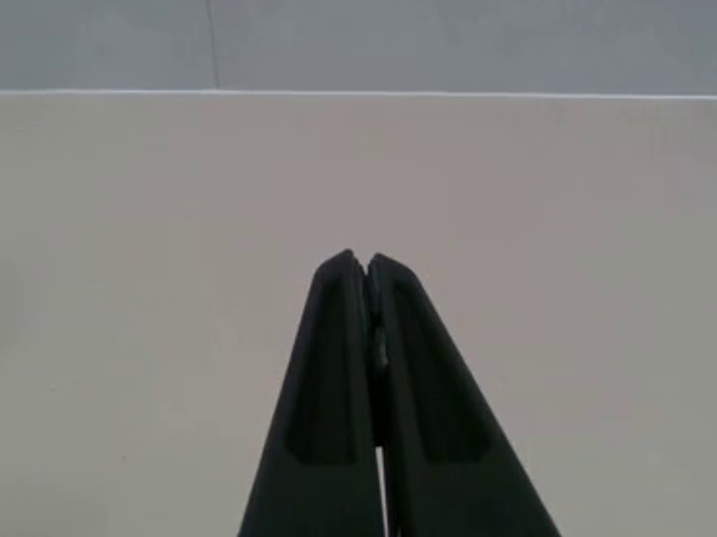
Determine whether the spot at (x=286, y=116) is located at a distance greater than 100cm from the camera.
No.
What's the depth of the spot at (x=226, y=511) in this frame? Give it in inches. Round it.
12in.
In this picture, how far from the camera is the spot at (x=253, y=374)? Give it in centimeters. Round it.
37cm.
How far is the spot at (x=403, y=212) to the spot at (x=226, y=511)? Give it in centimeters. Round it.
29cm.
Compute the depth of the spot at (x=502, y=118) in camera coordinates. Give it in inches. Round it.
26in.
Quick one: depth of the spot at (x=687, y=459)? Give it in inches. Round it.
13in.
